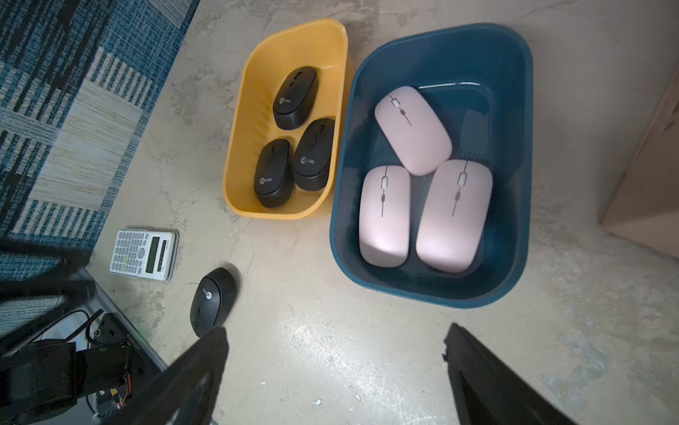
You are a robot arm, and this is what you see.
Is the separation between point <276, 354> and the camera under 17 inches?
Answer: yes
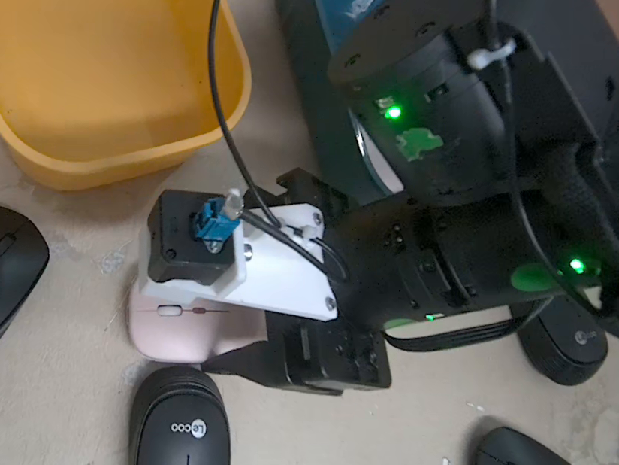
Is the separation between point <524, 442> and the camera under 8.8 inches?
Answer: no
